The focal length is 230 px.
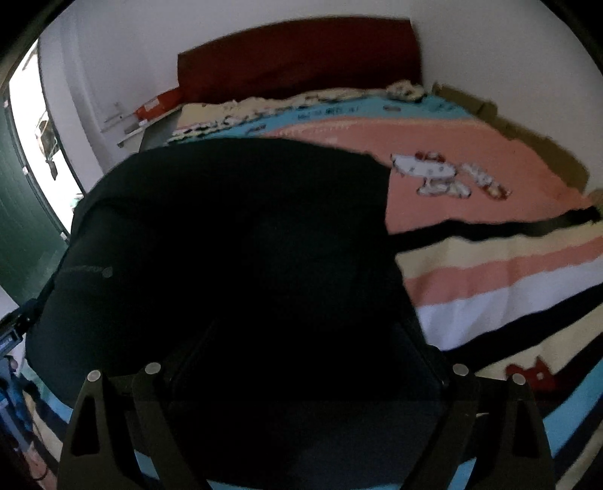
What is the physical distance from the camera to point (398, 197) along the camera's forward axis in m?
0.366

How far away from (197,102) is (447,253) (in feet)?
4.941

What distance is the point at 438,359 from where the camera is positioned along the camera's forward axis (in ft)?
0.250

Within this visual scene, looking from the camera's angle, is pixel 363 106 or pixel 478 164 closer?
pixel 478 164

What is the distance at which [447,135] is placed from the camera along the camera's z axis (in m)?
0.537

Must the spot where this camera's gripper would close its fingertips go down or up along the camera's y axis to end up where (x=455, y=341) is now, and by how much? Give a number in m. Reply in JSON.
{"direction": "down", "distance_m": 0.048}

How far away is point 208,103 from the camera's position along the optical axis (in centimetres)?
108.2

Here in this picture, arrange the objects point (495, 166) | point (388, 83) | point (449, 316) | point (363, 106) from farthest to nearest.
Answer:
point (388, 83)
point (363, 106)
point (495, 166)
point (449, 316)

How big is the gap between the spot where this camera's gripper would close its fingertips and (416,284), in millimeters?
168

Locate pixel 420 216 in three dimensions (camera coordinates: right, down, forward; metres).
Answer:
(0.175, -0.064, 0.324)

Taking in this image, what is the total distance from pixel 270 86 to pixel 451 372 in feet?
4.674

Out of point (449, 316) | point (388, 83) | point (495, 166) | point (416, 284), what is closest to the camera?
point (449, 316)

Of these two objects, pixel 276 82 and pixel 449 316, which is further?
pixel 276 82

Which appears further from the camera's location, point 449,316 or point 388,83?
point 388,83

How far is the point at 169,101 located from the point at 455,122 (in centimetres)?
150.0

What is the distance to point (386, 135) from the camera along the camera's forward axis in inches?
22.66

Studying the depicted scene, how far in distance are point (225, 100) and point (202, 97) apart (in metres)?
0.160

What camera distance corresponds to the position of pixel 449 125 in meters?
0.584

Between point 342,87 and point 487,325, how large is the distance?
1336 millimetres

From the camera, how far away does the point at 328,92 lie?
970mm

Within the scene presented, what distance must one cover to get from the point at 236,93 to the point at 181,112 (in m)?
0.404

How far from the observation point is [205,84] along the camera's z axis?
1003mm

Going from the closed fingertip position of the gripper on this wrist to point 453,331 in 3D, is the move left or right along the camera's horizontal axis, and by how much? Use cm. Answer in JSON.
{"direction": "right", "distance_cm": 15.1}

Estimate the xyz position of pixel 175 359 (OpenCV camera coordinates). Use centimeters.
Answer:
(-5.3, 4.1, 7.7)

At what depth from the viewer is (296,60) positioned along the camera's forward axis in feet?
3.074

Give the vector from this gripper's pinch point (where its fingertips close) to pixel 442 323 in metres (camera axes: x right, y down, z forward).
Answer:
(0.141, 0.031, 0.076)

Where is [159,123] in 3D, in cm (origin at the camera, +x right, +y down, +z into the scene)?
(-87.3, -80.5, 101.5)
